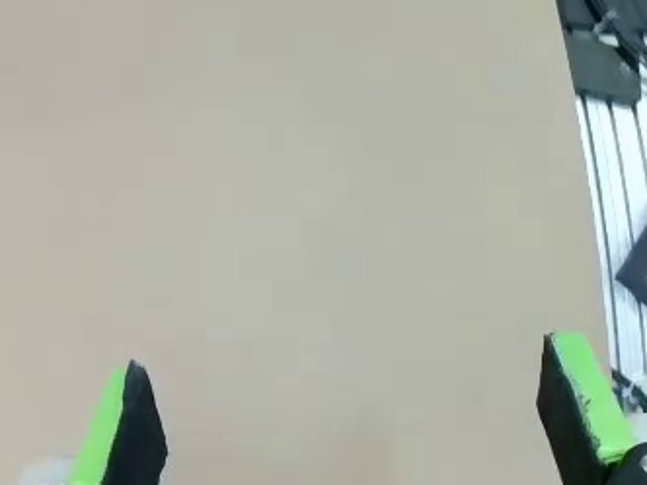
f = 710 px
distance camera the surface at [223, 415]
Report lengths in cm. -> That's 42.0 cm.
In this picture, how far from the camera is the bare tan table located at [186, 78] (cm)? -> 45.9 cm from the camera.
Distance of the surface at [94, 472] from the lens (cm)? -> It's roughly 10.7 cm from the lens.
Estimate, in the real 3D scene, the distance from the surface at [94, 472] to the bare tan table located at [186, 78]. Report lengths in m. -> It comes to 0.386 m.
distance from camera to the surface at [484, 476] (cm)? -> 43.3 cm from the camera.
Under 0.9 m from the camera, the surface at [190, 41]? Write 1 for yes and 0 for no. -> 1
